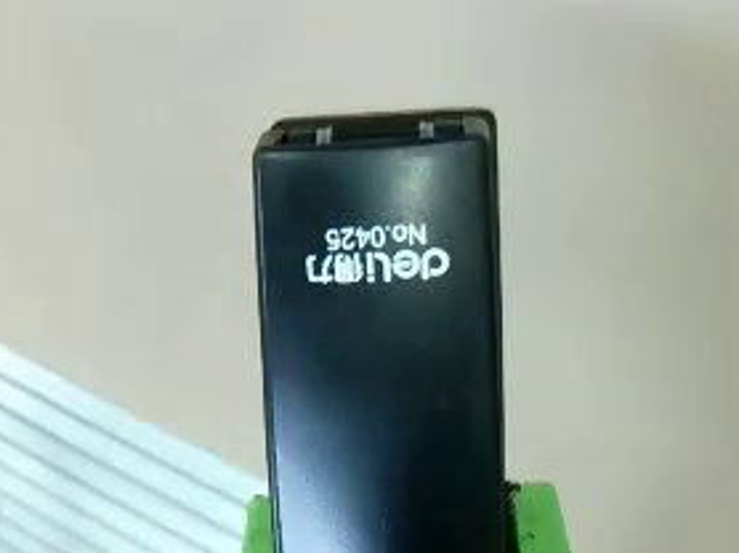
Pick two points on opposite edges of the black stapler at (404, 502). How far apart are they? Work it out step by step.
Real span ≈ 2.7 cm
Edges: (275, 508), (507, 499)
Span in the image = √((507 − 275)² + (508 − 499)²) = 232 px
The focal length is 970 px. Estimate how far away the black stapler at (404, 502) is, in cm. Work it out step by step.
Distance = focal length × real span / span in the image = 970 × 2.7 / 232 = 11.3 cm
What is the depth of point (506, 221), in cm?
31.1
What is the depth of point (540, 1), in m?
0.274
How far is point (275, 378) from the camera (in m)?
0.112
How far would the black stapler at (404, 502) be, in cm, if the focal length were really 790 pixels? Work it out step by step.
Distance = focal length × real span / span in the image = 790 × 2.7 / 232 = 9.2 cm
